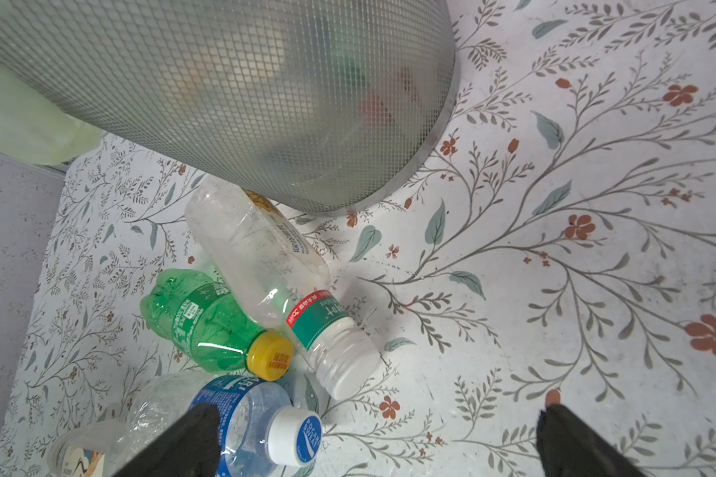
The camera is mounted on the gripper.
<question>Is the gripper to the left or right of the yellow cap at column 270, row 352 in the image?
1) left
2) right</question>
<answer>2)</answer>
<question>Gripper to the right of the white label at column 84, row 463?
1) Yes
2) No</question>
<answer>1)</answer>
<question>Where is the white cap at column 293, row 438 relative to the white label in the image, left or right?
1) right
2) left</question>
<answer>1)</answer>
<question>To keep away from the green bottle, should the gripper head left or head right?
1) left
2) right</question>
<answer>2)</answer>
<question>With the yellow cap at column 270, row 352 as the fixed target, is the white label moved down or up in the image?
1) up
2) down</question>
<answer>1)</answer>
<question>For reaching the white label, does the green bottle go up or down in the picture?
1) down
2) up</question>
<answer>1)</answer>
